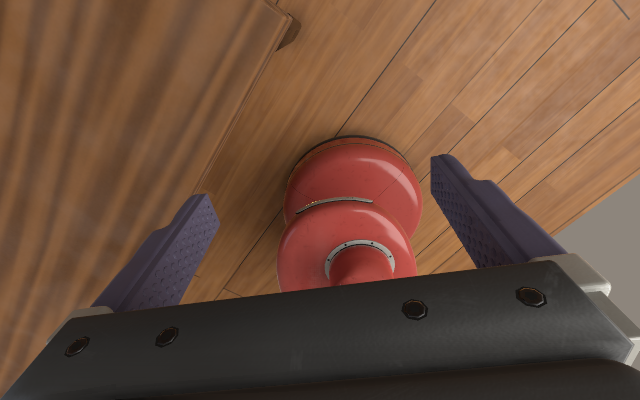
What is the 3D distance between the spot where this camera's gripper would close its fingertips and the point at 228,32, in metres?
0.113

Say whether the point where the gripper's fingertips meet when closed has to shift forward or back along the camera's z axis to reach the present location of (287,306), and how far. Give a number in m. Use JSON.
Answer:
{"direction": "back", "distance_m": 0.089}

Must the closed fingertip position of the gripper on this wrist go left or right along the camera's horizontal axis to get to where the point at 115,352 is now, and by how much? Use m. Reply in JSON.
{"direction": "left", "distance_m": 0.041}

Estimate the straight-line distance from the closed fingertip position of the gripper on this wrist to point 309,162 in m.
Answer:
0.800

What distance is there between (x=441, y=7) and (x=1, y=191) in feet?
3.273

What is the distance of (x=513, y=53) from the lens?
0.897 metres

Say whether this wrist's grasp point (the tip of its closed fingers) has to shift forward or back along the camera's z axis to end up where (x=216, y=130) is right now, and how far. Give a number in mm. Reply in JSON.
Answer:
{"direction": "forward", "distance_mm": 57}

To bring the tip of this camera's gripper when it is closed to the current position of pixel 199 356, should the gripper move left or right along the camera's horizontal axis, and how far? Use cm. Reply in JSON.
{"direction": "left", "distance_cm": 2.2}

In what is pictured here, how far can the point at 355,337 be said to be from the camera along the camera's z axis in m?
0.054

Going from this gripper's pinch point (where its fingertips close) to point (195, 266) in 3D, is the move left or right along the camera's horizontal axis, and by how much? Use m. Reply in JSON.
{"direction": "left", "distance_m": 0.053}

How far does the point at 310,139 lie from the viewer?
3.421 feet

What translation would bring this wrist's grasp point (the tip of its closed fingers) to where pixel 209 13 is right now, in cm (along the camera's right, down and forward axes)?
(-6.3, -10.4, 2.2)

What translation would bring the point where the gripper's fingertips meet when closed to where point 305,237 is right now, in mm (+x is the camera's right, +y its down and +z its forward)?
(-32, 89, 533)

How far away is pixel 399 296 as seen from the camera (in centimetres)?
6.0

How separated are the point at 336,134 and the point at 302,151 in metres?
0.134

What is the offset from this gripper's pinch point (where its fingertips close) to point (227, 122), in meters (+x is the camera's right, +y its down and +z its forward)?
(-0.063, -0.049, 0.055)

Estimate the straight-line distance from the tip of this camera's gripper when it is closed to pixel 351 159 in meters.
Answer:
0.765

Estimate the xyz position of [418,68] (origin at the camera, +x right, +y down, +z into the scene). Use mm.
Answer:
(301, -402, 923)

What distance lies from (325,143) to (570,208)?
3.242 ft

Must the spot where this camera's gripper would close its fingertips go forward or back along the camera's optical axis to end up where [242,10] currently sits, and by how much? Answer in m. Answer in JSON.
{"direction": "forward", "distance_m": 0.021}
